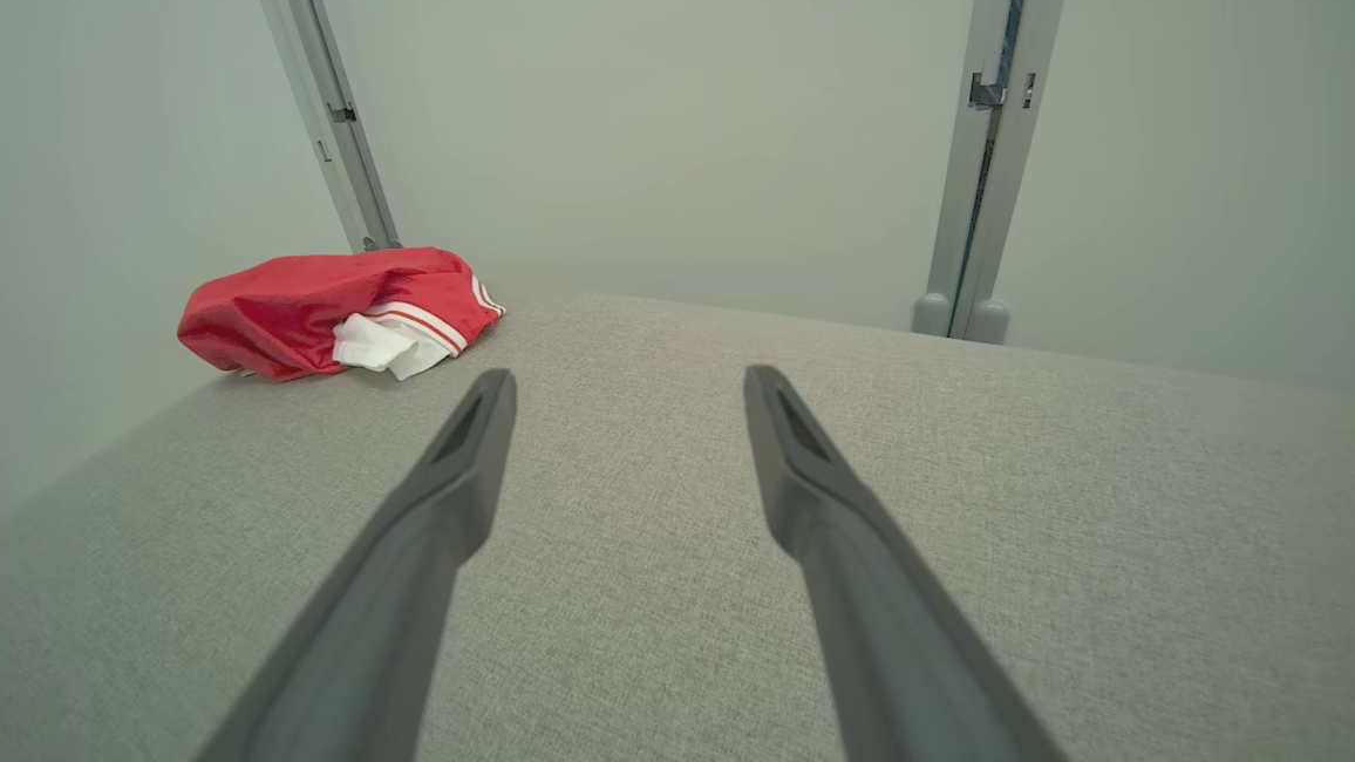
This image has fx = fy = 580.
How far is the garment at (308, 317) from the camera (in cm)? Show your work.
True size ≈ 25.7 cm
Endpoints: (179, 326), (498, 306)
Size in pixels = √((498 − 179)² + (326 − 306)²) = 320 px
Depth = focal length × true size / size in pixels = 580 × 25.7 / 320 = 46.6 cm
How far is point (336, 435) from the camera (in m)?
0.410
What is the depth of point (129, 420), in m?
0.756
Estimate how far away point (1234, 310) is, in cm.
58.9
